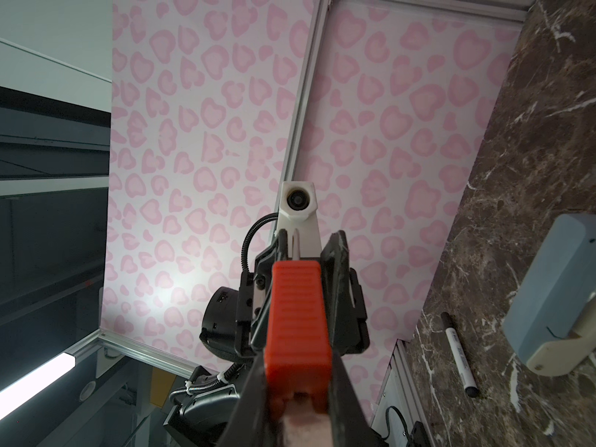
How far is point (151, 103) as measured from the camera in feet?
2.277

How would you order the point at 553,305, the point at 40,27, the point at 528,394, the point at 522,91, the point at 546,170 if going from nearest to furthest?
1. the point at 553,305
2. the point at 528,394
3. the point at 546,170
4. the point at 522,91
5. the point at 40,27

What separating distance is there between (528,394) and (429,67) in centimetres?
57.8

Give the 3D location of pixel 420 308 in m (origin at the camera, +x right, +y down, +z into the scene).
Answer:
(0.323, 0.211, 0.665)

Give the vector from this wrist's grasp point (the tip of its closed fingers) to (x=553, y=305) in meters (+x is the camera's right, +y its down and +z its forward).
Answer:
(0.228, 0.017, 0.129)

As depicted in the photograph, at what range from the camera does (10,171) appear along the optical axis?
6.065 feet

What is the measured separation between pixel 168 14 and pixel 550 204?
2.849 feet

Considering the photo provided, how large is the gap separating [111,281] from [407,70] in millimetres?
1029

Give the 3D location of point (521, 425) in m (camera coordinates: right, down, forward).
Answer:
(0.248, 0.209, 0.279)

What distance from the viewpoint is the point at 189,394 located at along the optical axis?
388 millimetres

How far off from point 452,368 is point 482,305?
4.65 inches

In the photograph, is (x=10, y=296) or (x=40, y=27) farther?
(x=10, y=296)

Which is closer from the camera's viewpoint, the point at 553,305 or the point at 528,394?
the point at 553,305

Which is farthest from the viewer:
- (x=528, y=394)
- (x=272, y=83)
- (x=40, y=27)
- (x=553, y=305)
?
(x=40, y=27)

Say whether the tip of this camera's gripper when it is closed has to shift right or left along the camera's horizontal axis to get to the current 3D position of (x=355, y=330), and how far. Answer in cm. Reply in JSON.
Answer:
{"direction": "right", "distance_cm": 4.0}

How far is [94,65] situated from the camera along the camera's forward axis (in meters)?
1.660

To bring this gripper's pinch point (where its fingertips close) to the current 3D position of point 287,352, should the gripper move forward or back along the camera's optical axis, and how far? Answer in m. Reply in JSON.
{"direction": "back", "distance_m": 0.021}

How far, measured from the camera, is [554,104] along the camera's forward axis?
346 millimetres

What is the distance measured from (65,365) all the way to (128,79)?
767 millimetres

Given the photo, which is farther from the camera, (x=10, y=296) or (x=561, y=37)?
(x=10, y=296)

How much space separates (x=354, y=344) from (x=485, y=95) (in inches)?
24.89

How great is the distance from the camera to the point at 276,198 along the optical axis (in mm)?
675

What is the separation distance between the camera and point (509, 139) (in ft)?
1.392

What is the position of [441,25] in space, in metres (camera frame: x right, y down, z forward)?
(0.309, -0.397, 0.543)

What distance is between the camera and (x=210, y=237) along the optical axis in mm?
735

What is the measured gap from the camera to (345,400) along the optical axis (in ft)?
0.224

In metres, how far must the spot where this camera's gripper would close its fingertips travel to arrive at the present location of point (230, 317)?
0.184
